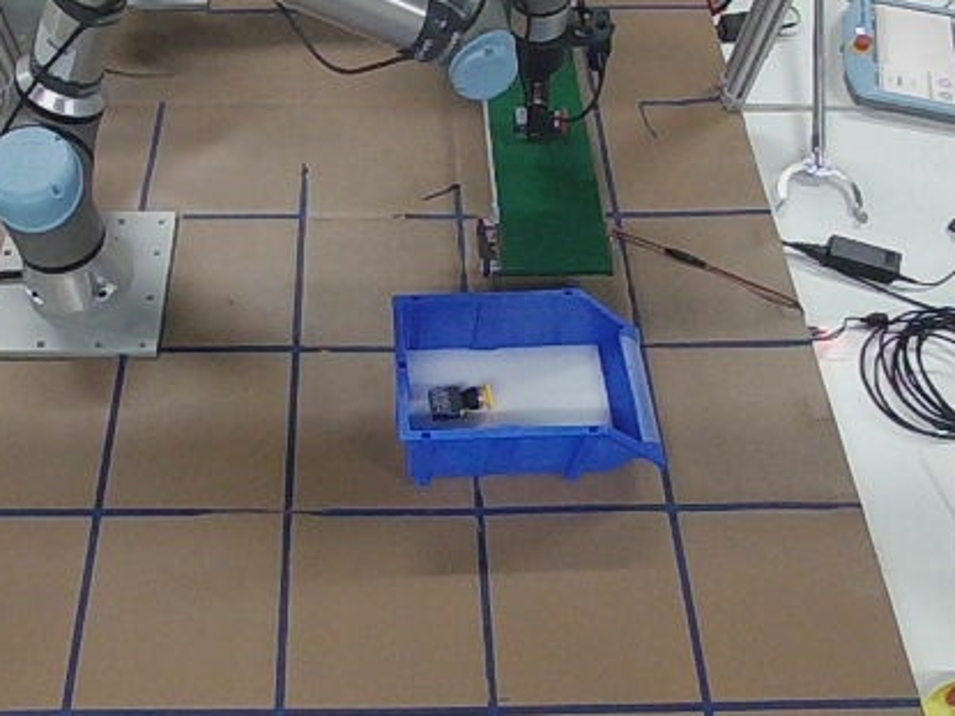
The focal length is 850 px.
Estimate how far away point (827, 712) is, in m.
0.94
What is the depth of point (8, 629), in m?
0.99
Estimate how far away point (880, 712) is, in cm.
93.4
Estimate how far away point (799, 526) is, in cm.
104.2
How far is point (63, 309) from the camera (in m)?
1.18
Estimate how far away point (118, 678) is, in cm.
96.6
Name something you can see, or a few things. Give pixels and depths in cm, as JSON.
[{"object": "yellow push button", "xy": [445, 401], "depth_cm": 107.3}, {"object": "white foam pad right bin", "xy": [535, 387], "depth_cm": 111.2}, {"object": "red black wire pair", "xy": [666, 249], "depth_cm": 126.0}, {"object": "teach pendant", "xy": [898, 56], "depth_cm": 152.7}, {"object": "black power adapter", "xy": [875, 261], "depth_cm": 131.5}, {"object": "coiled black cable", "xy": [946, 371], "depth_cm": 123.8}]
